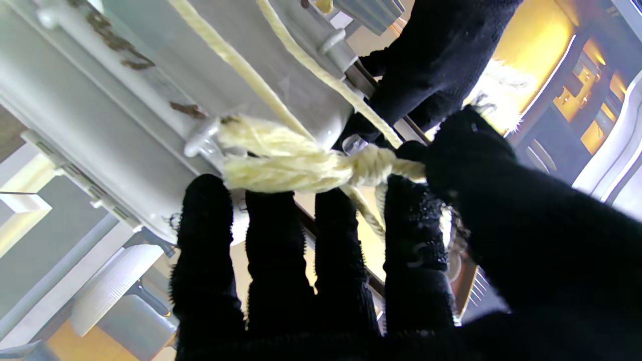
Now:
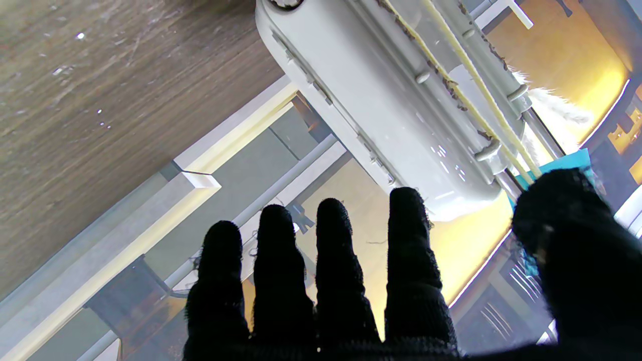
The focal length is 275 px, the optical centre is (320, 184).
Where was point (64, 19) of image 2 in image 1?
out of view
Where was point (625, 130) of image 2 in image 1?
[573, 93]
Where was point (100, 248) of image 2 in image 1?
out of view
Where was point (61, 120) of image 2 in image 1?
out of view
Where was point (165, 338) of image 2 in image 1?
out of view
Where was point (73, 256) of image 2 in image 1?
out of view
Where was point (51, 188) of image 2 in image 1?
out of view
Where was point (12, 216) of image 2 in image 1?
out of view
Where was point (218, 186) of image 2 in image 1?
[48, 208]
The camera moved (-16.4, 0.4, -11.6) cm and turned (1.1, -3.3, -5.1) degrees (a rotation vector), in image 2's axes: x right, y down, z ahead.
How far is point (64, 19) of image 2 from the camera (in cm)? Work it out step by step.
In image 1: out of view, so can't triangulate
Estimated depth: about 16.5 cm
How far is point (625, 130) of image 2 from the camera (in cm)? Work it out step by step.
In image 1: (573, 93)
Lens distortion: too large to triangulate
Estimated depth: about 59.5 cm
